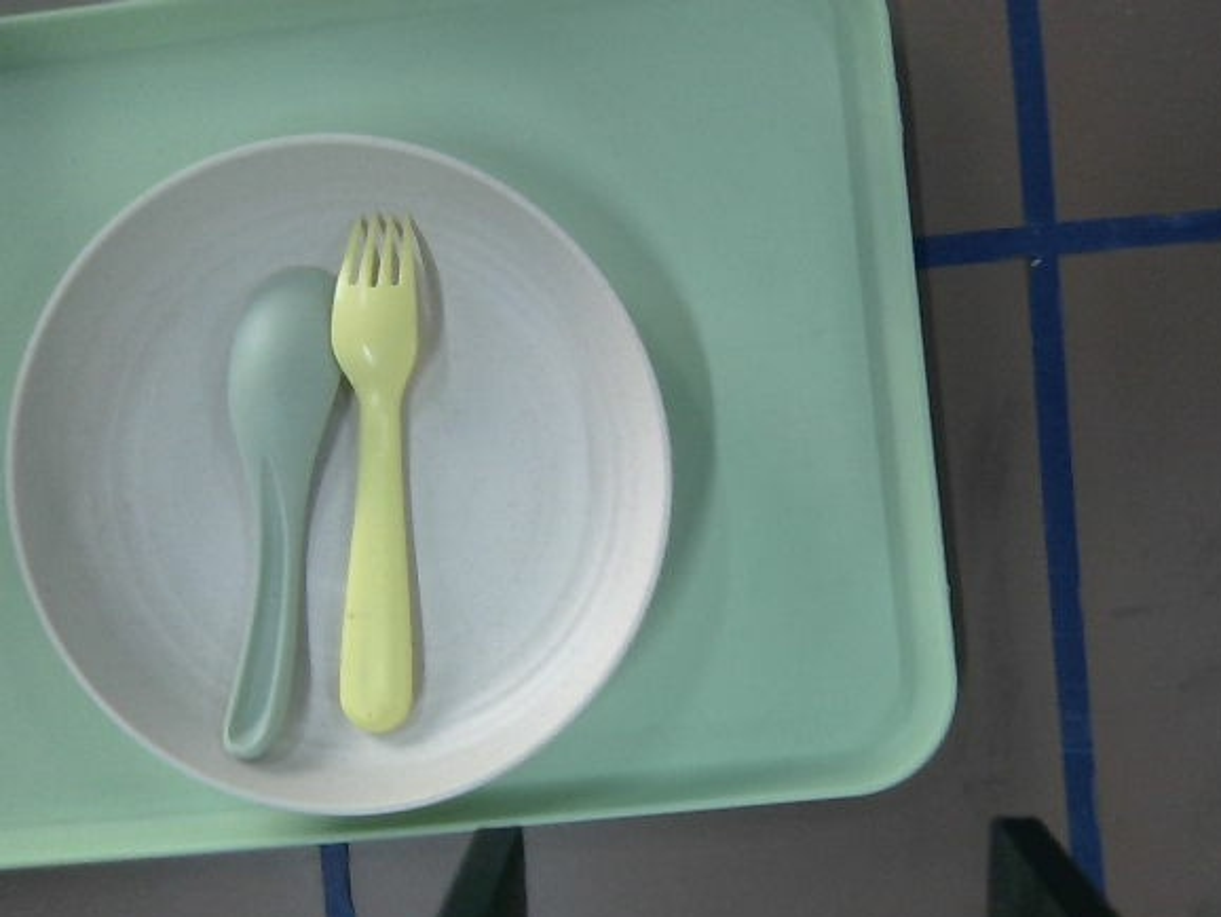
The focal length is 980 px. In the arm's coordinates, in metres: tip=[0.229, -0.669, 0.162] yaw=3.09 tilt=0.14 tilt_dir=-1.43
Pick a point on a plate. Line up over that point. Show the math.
Plate: pixel (527, 465)
Where the gripper would land: (736, 707)
Gap right in the image: about -0.065 m
Gap up in the image: about 0.079 m
Image right, in the arm's axes = (cos(yaw), sin(yaw)) = (cos(3.09), sin(3.09)) = (-0.999, 0.052)
Image up, in the arm's axes = (-sin(yaw), cos(yaw)) = (-0.052, -0.999)
Move = gap right * image right + gap up * image up = -0.065 * (-0.999, 0.052) + 0.079 * (-0.052, -0.999) = (0.061, -0.082) m
New position = tip + move = (0.229, -0.669) + (0.061, -0.082) = (0.290, -0.751) m
Length of the move = sqrt(0.061^2 + (-0.082)^2) = 0.102 m
Lined up already (within 0.02 m)? 0.102 >= 0.02, so no
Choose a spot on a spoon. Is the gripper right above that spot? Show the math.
Spoon: pixel (273, 531)
Where the gripper would land: (736, 707)
Gap right in the image: about -0.143 m
Gap up in the image: about 0.060 m
Image right, in the arm's axes = (cos(yaw), sin(yaw)) = (cos(3.09), sin(3.09)) = (-0.999, 0.052)
Image up, in the arm's axes = (-sin(yaw), cos(yaw)) = (-0.052, -0.999)
Move = gap right * image right + gap up * image up = -0.143 * (-0.999, 0.052) + 0.060 * (-0.052, -0.999) = (0.140, -0.067) m
New position = tip + move = (0.229, -0.669) + (0.140, -0.067) = (0.369, -0.736) m
Length of the move = sqrt(0.140^2 + (-0.067)^2) = 0.155 m
Lined up (within 0.02 m)? 0.155 >= 0.02, so no
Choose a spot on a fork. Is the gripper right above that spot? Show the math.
Fork: pixel (383, 548)
Where the gripper would land: (736, 707)
Gap right in the image: about -0.110 m
Gap up in the image: about 0.053 m
Image right, in the arm's axes = (cos(yaw), sin(yaw)) = (cos(3.09), sin(3.09)) = (-0.999, 0.052)
Image up, in the arm's axes = (-sin(yaw), cos(yaw)) = (-0.052, -0.999)
Move = gap right * image right + gap up * image up = -0.110 * (-0.999, 0.052) + 0.053 * (-0.052, -0.999) = (0.107, -0.059) m
New position = tip + move = (0.229, -0.669) + (0.107, -0.059) = (0.336, -0.728) m
Length of the move = sqrt(0.107^2 + (-0.059)^2) = 0.122 m
Lined up (within 0.02 m)? 0.122 >= 0.02, so no
